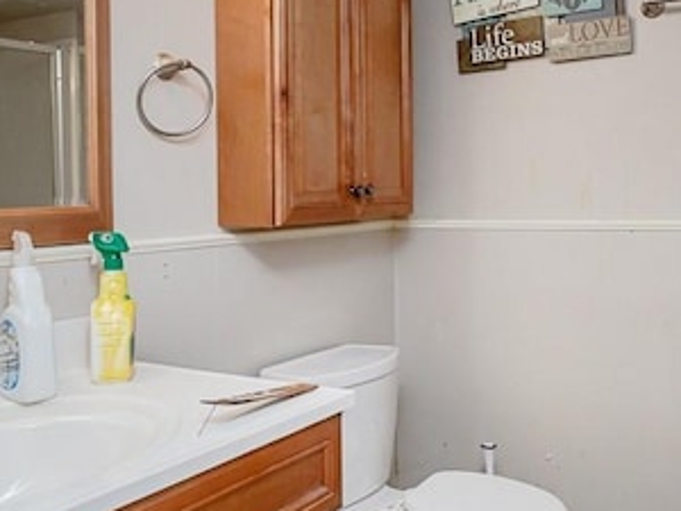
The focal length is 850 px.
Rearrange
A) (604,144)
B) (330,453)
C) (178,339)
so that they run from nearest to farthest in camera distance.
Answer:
(330,453)
(178,339)
(604,144)

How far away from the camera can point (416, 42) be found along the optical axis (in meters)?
2.65

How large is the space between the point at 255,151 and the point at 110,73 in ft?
1.26

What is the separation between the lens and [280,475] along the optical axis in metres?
1.32

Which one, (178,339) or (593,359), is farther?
(593,359)

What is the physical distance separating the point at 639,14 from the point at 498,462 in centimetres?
135

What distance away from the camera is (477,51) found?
2.51 m

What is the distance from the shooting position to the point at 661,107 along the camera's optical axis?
7.46 feet

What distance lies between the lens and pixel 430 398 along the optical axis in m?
2.70

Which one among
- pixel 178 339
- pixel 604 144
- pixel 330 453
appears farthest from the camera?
pixel 604 144

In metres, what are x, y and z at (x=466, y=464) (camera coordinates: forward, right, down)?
(2.65, 0.39, 0.63)

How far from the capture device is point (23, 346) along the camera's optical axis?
1.40 metres

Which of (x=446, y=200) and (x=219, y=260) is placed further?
(x=446, y=200)

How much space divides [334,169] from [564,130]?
728 millimetres

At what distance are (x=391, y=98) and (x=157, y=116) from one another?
781 millimetres

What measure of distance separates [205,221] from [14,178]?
52 cm

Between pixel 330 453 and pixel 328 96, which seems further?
pixel 328 96

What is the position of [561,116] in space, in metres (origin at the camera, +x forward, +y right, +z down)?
(2.42, 0.63, -0.40)

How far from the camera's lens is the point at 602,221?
238 cm

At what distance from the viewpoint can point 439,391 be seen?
268 cm

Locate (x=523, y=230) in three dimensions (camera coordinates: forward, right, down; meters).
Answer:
(2.50, 0.54, -0.08)

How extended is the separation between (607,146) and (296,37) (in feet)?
3.15

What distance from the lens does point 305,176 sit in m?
2.01
